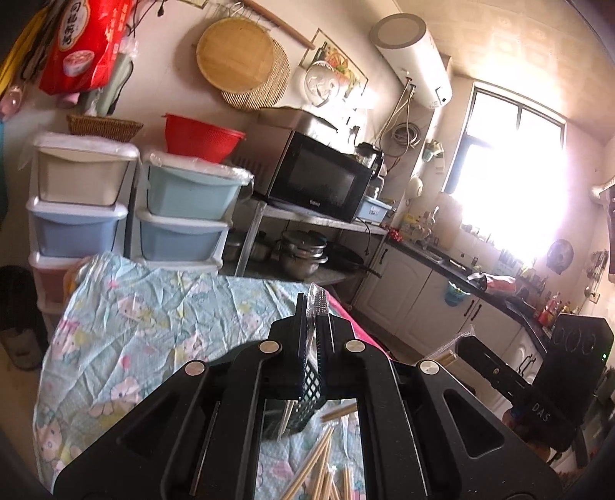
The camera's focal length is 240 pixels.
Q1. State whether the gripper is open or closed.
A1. The gripper looks closed, with its two jaws together or nearly so.

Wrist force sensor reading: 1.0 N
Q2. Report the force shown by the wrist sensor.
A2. The wrist force sensor reads 1.0 N.

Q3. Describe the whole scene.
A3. This is a kitchen seen from behind a black gripper, with a table in front covered by a light blue cartoon-print cloth. Stacked storage bins and a microwave on a metal rack stand behind the table, and a counter with white cabinets runs along the right below a bright window. A dark perforated basket and several thin sticks, which look like chopsticks, are on the table near the gripper.

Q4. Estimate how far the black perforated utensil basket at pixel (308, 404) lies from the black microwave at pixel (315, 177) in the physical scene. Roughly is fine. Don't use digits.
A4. Seven hundred forty-six millimetres

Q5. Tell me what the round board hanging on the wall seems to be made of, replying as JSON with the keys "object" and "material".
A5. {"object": "round board hanging on the wall", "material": "wood"}

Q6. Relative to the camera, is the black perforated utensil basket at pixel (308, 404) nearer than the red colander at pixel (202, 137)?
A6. Yes

